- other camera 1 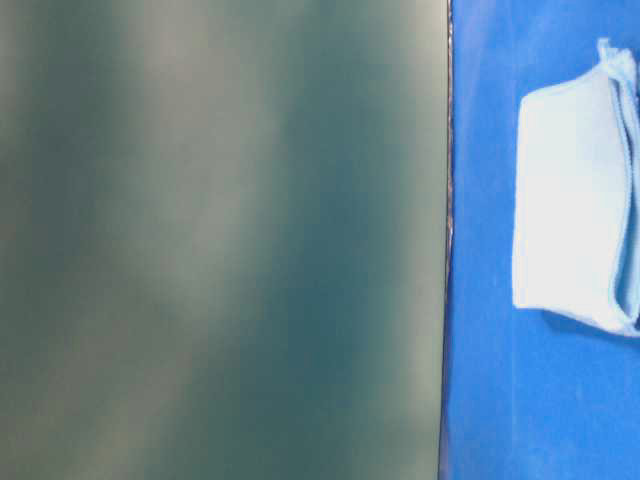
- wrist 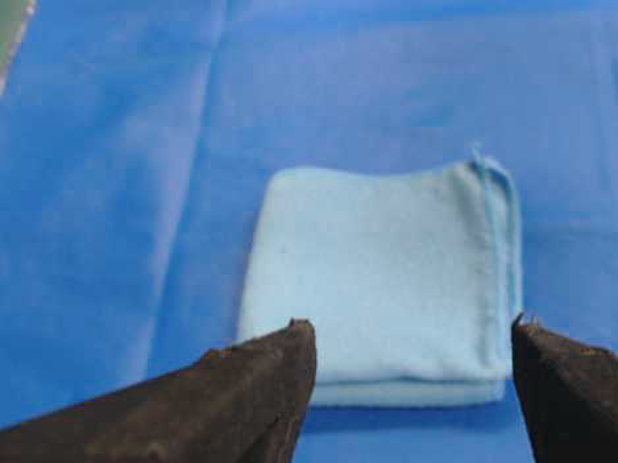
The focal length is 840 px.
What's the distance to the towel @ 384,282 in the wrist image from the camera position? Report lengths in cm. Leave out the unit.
45.5
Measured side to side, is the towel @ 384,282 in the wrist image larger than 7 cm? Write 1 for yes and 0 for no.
1
